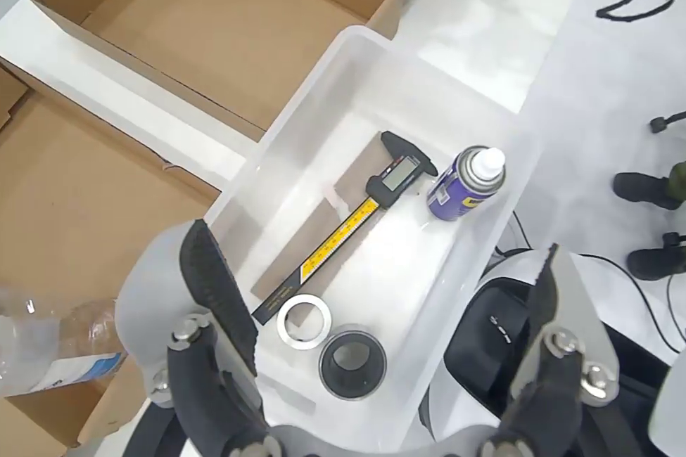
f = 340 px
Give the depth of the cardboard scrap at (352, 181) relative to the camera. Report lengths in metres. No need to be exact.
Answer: Roughly 0.36 metres
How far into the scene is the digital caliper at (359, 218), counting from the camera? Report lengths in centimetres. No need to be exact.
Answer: Roughly 34 centimetres
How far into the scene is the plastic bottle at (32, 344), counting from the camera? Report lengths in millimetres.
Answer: Roughly 184 millimetres
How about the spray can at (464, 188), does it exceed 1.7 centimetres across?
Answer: Yep
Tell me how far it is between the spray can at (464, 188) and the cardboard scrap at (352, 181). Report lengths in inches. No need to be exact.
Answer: Roughly 5 inches
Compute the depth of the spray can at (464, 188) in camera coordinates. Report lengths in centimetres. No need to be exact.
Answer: Roughly 27 centimetres
